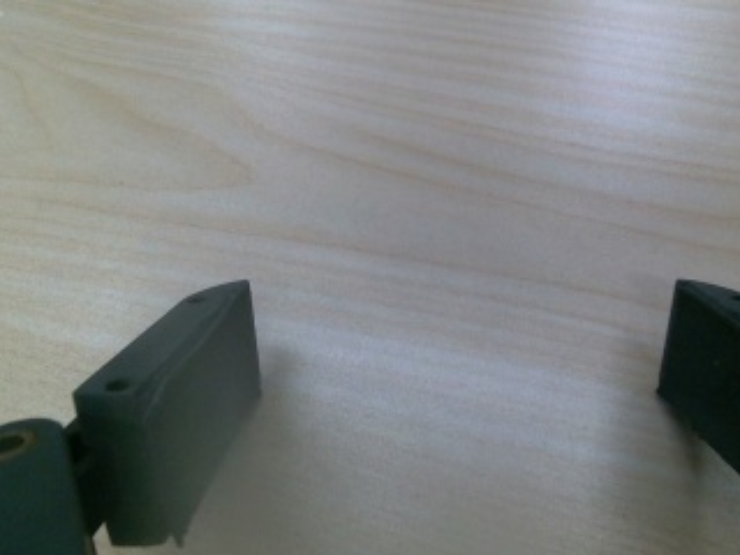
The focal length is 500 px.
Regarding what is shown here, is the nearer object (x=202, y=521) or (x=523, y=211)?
(x=202, y=521)

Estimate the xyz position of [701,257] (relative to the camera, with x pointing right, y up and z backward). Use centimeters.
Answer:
(7.7, 0.5, -11.0)

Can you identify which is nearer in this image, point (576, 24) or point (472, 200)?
point (472, 200)

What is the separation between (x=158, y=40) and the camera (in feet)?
0.52

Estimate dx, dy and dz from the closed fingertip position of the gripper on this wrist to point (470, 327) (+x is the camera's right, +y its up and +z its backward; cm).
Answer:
(0.3, -0.4, 0.4)

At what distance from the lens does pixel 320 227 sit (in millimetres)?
122

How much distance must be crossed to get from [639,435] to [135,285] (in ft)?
0.37

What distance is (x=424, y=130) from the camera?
0.13m

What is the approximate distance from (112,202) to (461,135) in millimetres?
90

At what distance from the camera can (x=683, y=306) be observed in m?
0.08

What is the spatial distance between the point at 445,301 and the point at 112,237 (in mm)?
81

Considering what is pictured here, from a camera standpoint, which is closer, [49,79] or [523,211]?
[523,211]

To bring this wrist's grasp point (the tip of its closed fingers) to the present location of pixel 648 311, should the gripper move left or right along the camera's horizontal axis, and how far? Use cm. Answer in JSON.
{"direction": "right", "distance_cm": 4.2}

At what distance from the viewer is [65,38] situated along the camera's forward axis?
162 mm

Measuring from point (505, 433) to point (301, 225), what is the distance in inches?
2.60

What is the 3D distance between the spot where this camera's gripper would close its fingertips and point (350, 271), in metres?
0.03

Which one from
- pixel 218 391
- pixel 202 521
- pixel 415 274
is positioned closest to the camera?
pixel 218 391

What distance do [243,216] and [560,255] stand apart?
76mm

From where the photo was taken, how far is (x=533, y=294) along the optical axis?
4.30 inches

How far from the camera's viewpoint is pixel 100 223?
0.13m

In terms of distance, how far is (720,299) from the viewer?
7.5 cm

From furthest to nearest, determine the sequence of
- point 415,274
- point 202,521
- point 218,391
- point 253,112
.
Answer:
point 253,112 → point 415,274 → point 202,521 → point 218,391

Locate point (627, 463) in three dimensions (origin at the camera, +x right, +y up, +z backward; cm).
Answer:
(4.9, -3.6, -9.1)

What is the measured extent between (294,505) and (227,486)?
13mm

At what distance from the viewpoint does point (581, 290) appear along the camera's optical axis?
0.11 metres

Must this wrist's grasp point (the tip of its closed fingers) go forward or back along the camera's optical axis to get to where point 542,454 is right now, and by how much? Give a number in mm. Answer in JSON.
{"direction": "back", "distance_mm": 17}

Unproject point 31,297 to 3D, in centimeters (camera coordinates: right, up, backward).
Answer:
(-7.5, -0.4, -11.9)
